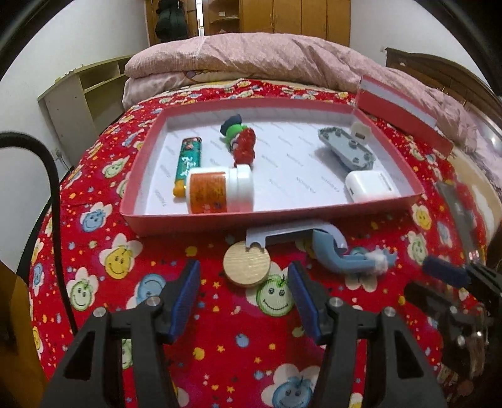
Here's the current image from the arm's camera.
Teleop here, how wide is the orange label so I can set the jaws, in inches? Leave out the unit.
0.9
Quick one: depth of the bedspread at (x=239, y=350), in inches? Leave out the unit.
3.9
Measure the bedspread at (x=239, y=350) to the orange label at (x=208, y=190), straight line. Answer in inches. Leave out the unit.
4.1
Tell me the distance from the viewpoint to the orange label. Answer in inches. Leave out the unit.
4.7
